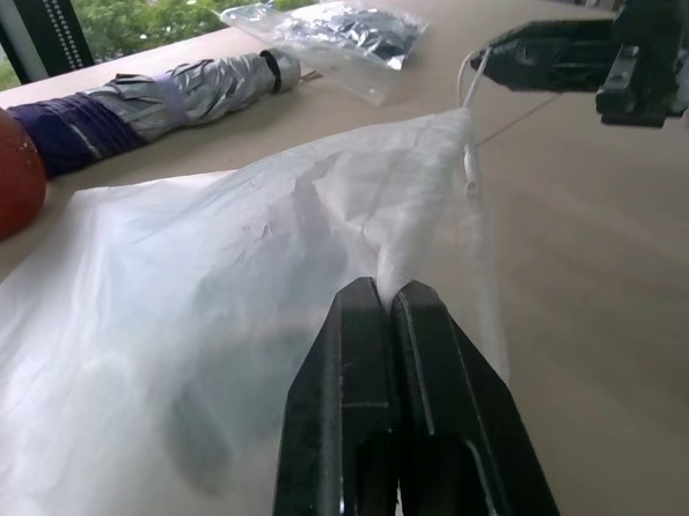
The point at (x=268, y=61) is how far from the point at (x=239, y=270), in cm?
29.7 cm

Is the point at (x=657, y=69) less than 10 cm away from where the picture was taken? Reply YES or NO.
NO

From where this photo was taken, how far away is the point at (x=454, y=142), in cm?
13.8 cm

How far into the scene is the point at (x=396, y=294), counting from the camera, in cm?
8.5 cm

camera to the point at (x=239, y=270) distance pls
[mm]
123 mm

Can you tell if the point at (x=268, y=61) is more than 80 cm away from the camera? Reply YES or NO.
NO

